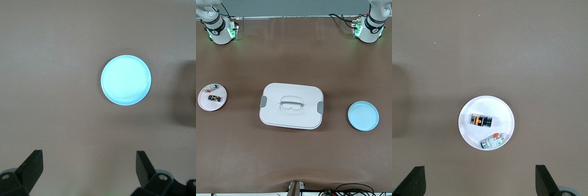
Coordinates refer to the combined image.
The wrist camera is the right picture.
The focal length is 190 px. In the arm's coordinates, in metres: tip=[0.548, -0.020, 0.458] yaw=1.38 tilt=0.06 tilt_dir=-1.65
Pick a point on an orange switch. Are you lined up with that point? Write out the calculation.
Orange switch: pixel (481, 121)
Going straight down, the gripper lands at: (495, 101)
Gap right in the image ≈ -0.049 m
Gap up in the image ≈ -0.059 m
Image right, in the arm's axes = (cos(yaw), sin(yaw)) = (cos(1.38), sin(1.38)) = (0.190, 0.982)
Image up, in the arm's axes = (-sin(yaw), cos(yaw)) = (-0.982, 0.190)
Move = gap right · image right + gap up · image up = -0.049 · (0.190, 0.982) + (-0.059) · (-0.982, 0.190) = (0.049, -0.059) m
Goal = tip + move = (0.548, -0.020) + (0.049, -0.059) = (0.597, -0.079) m
Length of the move = √(0.049² + (-0.059)²) = 0.077 m
Lined up (within 0.02 m)? 0.077 ≥ 0.02, so no
